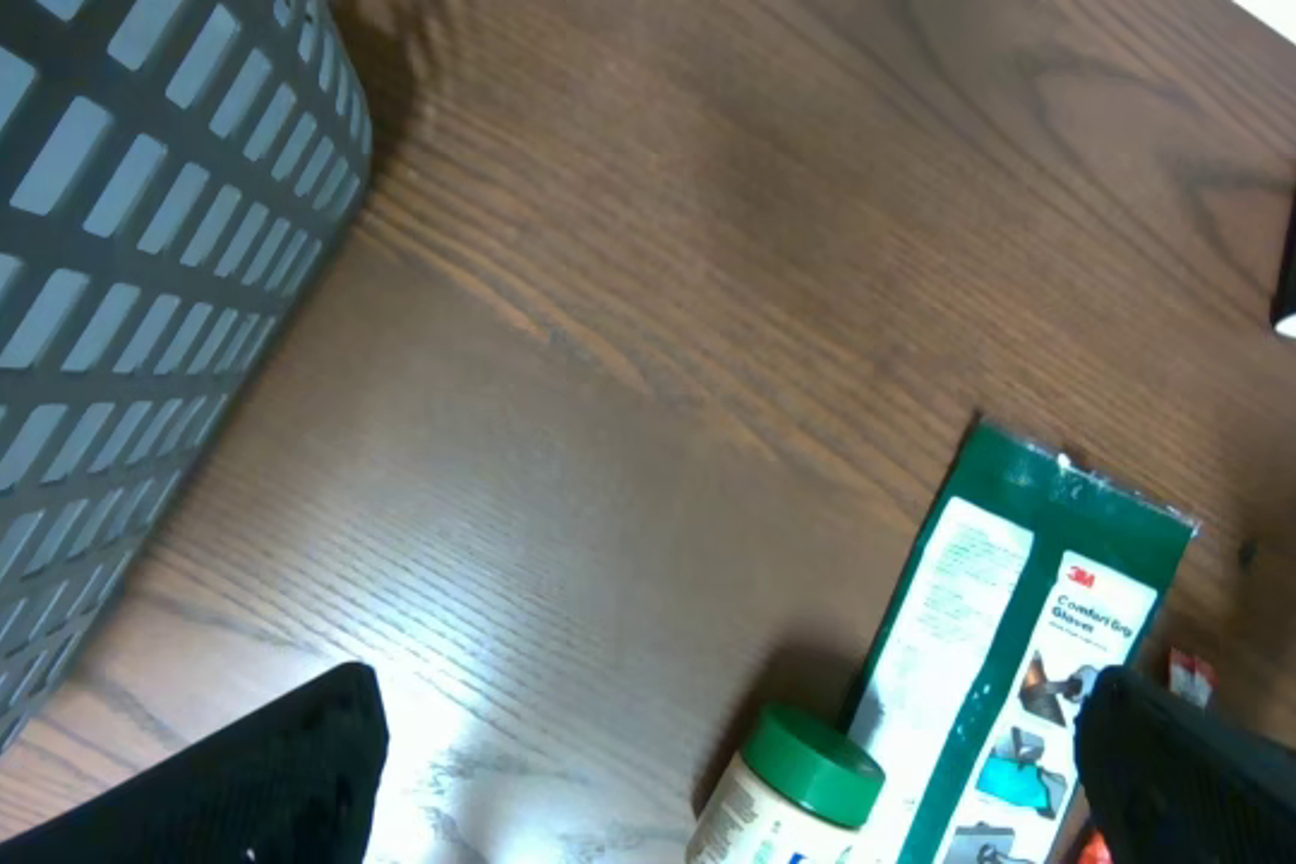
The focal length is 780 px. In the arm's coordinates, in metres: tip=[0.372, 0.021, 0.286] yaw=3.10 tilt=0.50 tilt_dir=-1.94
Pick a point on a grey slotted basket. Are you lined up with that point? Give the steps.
Grey slotted basket: at (162, 130)
Where the gripper would land: (617, 509)
Offset right in the picture ≈ -0.119 m
Offset up in the picture ≈ 0.107 m
Picture right, in the arm's axes = (cos(yaw), sin(yaw)) = (cos(3.10), sin(3.10)) = (-0.999, 0.042)
Picture up, in the arm's axes = (-sin(yaw), cos(yaw)) = (-0.042, -0.999)
Move = offset right * picture right + offset up * picture up = -0.119 * (-0.999, 0.042) + 0.107 * (-0.042, -0.999) = (0.114, -0.112) m
New position = tip + move = (0.372, 0.021) + (0.114, -0.112) = (0.486, -0.091) m
Length of the move = sqrt(0.114^2 + (-0.112)^2) = 0.160 m
Lined up (within 0.02 m)? 0.160 >= 0.02, so no
